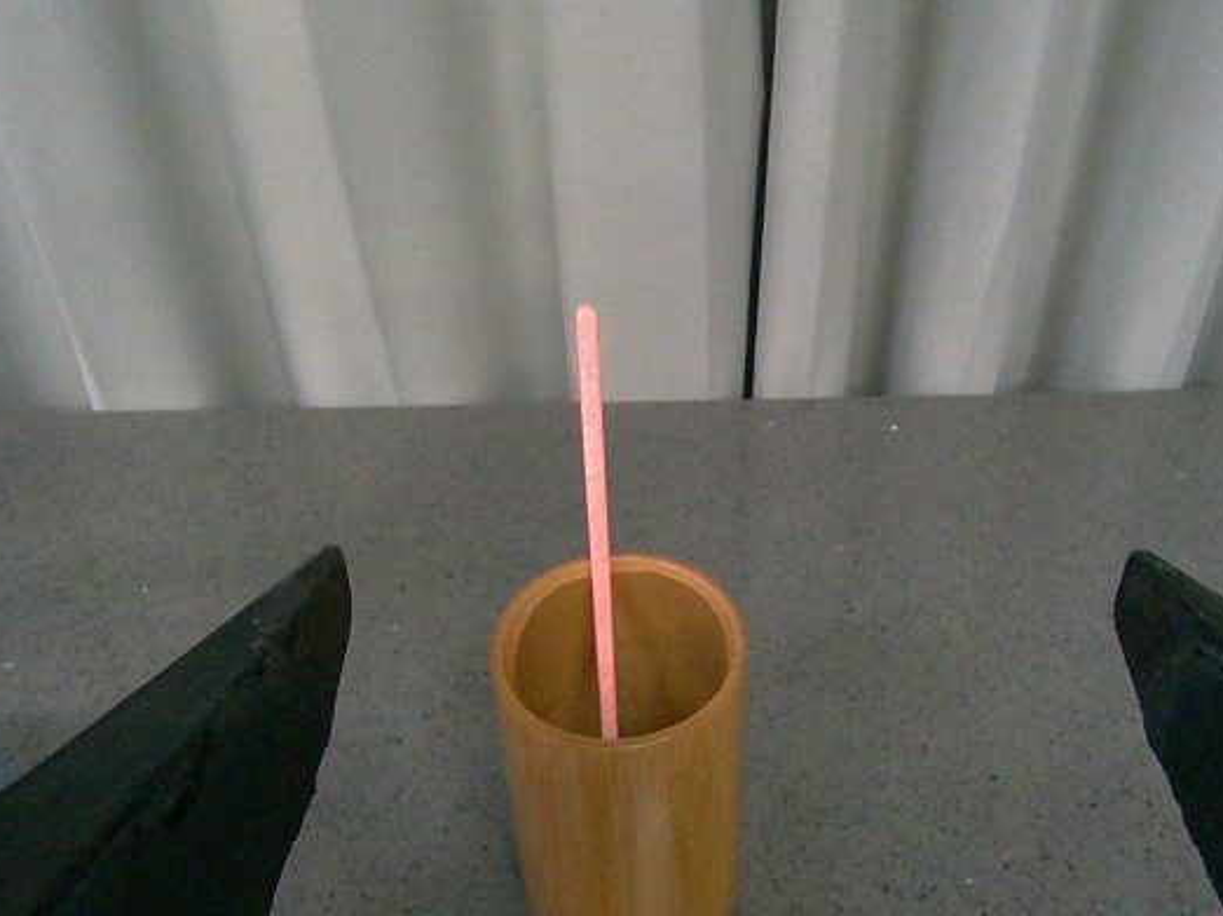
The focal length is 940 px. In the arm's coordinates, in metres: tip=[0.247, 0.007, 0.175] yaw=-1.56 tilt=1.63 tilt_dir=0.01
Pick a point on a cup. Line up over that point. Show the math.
Cup: at (629, 821)
Where the gripper would land: below the picture
Error right in the picture ≈ -0.016 m
Error up in the picture ≈ 0.102 m
Picture right, in the arm's axes = (cos(yaw), sin(yaw)) = (cos(-1.56), sin(-1.56)) = (0.011, -1.000)
Picture up, in the arm's axes = (-sin(yaw), cos(yaw)) = (1.000, 0.011)
Move = error right × picture right + error up × picture up = -0.016 × (0.011, -1.000) + 0.102 × (1.000, 0.011) = (0.102, 0.017) m
Goal = tip + move = (0.247, 0.007) + (0.102, 0.017) = (0.349, 0.024) m
Length of the move = √(0.102² + 0.017²) = 0.103 m
Lined up to begin with (within 0.02 m)? 0.103 ≥ 0.02, so no
